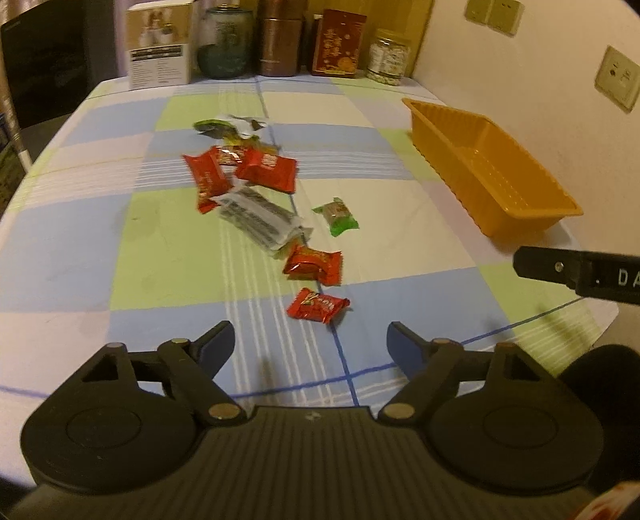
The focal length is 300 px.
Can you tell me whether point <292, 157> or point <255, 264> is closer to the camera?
Point <255, 264>
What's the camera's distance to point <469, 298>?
~26 cm
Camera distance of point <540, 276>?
~14 cm
